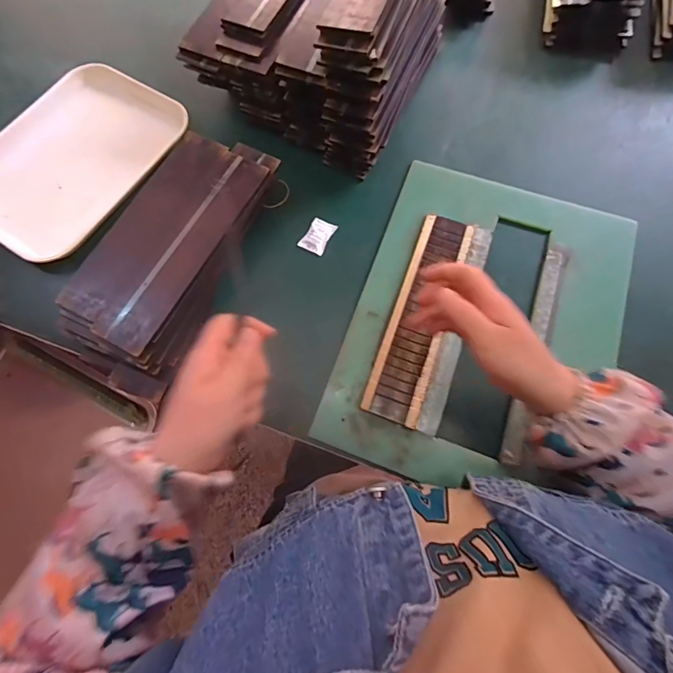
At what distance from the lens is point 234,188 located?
46.2 centimetres

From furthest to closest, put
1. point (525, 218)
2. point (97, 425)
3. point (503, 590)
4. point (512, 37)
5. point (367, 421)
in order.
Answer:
point (97, 425) > point (512, 37) > point (525, 218) > point (367, 421) > point (503, 590)

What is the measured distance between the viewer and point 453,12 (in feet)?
2.000

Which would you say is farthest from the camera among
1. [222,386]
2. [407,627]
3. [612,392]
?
[612,392]

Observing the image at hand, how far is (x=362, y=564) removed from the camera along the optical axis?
24.1cm

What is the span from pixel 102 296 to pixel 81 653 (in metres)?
0.317

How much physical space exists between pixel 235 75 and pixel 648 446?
584 mm

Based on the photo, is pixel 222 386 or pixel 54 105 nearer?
pixel 222 386

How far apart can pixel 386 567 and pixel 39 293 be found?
1.660 feet

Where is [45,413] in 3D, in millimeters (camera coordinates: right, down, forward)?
(-549, 142, 738)

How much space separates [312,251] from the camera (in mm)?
509

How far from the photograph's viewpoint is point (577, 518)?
27.3 cm

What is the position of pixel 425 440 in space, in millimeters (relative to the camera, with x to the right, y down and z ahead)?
(95, 110, 438)

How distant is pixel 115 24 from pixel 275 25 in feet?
1.233

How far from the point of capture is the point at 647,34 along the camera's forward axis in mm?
572

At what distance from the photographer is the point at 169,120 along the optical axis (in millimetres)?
542

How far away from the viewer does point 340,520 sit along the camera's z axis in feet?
0.901

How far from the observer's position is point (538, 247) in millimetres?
503

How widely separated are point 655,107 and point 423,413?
0.563m

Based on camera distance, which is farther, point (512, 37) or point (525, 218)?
point (512, 37)

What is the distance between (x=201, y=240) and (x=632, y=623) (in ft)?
1.493

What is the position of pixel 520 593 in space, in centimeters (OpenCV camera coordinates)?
(10.0, 13.9, 22.9)

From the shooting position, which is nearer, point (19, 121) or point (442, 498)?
point (442, 498)
